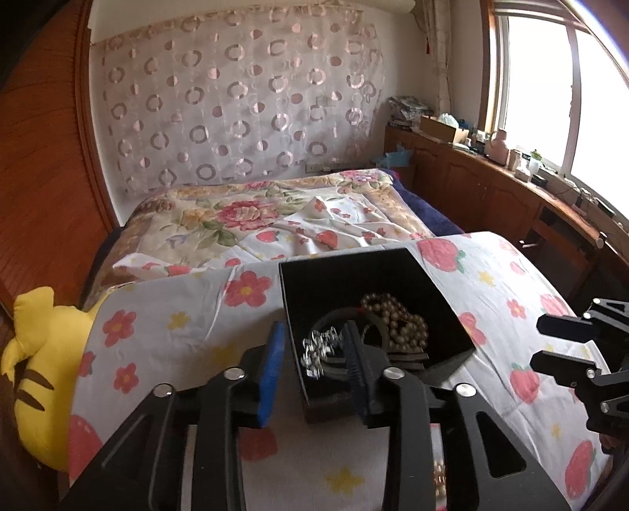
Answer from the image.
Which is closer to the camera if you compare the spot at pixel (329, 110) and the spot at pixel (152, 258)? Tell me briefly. The closer one is the spot at pixel (152, 258).
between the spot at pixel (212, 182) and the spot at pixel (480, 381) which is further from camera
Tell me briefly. Looks like the spot at pixel (212, 182).
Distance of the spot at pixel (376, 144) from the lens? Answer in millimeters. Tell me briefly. Roughly 1932 mm from the viewpoint.
